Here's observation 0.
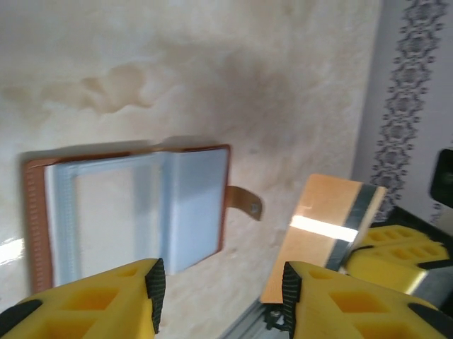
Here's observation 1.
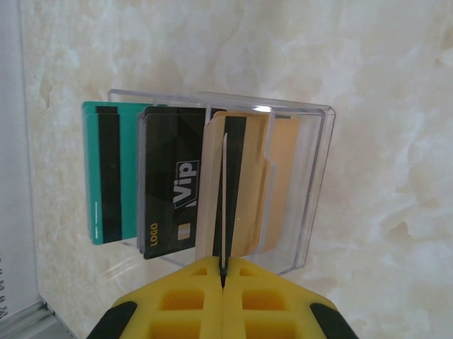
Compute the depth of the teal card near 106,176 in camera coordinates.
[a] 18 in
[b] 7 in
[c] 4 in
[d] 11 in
b
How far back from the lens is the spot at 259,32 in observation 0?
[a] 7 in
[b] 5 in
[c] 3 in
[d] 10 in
d
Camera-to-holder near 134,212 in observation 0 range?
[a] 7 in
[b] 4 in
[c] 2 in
a
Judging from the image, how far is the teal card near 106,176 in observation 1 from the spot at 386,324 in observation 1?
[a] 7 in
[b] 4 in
a
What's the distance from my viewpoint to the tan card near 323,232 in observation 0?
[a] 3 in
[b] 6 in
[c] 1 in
b
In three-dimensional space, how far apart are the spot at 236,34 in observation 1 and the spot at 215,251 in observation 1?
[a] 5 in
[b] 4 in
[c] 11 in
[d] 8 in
a
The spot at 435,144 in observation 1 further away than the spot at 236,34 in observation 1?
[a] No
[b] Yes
a
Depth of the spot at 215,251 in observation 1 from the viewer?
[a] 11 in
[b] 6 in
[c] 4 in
b
